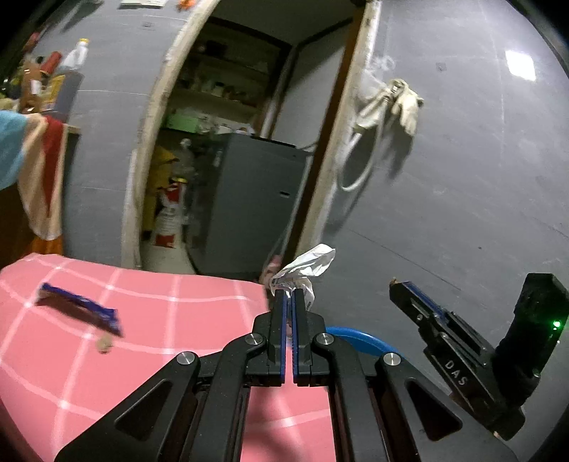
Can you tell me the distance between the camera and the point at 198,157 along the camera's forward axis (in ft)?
4.537

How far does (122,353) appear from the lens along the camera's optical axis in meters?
0.160

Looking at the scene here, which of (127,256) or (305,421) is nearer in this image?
(305,421)

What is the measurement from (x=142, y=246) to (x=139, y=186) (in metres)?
0.986

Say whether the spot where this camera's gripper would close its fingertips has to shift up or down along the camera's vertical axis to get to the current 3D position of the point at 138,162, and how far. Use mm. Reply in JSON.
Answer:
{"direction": "up", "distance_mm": 262}

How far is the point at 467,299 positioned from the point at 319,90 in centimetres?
143.1

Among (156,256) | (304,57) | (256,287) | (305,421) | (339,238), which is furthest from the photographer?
(304,57)

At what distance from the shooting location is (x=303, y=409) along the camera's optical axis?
0.165m

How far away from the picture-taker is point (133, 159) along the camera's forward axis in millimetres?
490

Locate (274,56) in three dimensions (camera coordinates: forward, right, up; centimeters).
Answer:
(155.5, -11.7, 177.3)

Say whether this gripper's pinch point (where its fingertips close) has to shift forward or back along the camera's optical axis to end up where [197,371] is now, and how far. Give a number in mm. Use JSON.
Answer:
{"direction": "back", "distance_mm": 69}

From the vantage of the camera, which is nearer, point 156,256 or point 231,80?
point 156,256

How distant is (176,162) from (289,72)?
1.288 metres

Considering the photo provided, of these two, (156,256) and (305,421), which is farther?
(156,256)

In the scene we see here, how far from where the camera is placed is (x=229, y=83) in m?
1.529

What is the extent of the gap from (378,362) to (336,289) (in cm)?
91.6

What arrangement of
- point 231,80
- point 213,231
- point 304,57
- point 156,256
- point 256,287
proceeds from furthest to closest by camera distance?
point 231,80, point 304,57, point 156,256, point 213,231, point 256,287

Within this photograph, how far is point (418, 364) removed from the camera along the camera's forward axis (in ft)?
1.840

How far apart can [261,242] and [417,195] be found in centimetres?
86.4

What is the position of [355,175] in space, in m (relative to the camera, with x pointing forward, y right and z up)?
(0.869, 0.297, 0.275)

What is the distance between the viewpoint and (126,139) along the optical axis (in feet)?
1.482

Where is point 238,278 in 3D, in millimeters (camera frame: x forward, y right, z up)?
(1263, -285, -230)

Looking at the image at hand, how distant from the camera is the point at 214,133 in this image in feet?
5.136

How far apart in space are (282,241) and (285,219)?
5.11 inches

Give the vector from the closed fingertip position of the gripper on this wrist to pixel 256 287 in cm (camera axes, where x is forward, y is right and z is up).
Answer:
(25.8, -5.4, -5.2)

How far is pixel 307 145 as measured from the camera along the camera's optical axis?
1274mm

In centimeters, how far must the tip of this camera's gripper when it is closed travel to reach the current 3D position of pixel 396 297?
9.9
